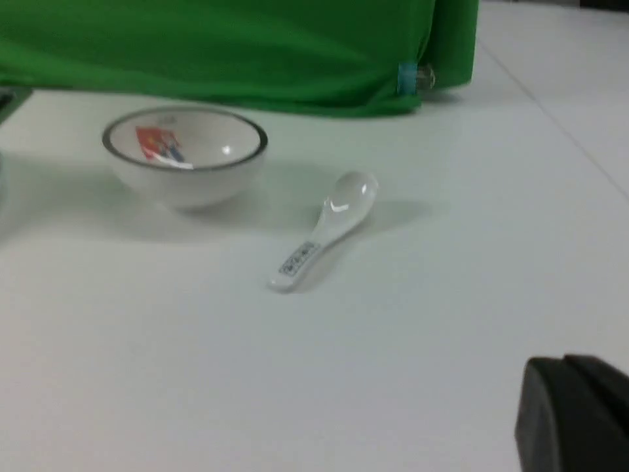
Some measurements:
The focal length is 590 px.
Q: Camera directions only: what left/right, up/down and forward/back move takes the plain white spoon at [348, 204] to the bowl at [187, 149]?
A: left 12.2cm / up 4.3cm / forward 1.9cm
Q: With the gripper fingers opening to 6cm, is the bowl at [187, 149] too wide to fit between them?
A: yep
